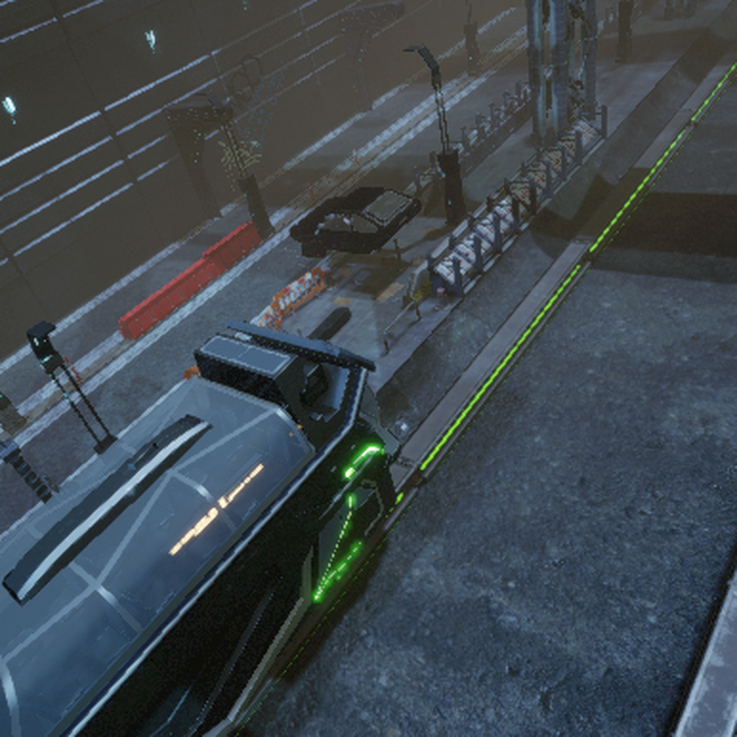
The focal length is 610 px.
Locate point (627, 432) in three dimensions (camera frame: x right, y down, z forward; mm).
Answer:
(5740, 1482, 14427)

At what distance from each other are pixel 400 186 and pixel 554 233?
7.18 metres

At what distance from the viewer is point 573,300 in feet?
61.4

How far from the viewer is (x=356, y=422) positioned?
10016 mm

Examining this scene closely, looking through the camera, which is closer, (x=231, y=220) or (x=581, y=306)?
(x=581, y=306)

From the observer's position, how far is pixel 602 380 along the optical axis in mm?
15883

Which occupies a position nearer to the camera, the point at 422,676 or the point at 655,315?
the point at 422,676

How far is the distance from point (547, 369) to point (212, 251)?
12.9 meters

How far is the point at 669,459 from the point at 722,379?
2.88m

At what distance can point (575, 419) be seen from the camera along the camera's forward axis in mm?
15063

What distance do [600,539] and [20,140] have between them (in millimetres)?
22043

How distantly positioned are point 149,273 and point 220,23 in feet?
37.4

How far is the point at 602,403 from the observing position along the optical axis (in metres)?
15.3

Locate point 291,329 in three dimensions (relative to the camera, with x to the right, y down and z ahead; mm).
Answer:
(-2482, -1184, 18901)

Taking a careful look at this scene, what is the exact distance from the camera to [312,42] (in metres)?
30.8

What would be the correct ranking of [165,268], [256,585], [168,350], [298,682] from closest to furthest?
[256,585]
[298,682]
[168,350]
[165,268]

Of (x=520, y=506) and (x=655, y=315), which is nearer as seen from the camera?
(x=520, y=506)

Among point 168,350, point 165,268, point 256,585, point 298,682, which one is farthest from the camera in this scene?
point 165,268

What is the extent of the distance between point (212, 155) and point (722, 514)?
23.9m

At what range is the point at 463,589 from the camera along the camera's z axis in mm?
12132

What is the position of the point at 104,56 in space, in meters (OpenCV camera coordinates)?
(-10.06, -11.75, 22.67)

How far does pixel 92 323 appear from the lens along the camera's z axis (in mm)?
22377

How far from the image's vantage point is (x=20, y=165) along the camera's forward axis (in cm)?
2078
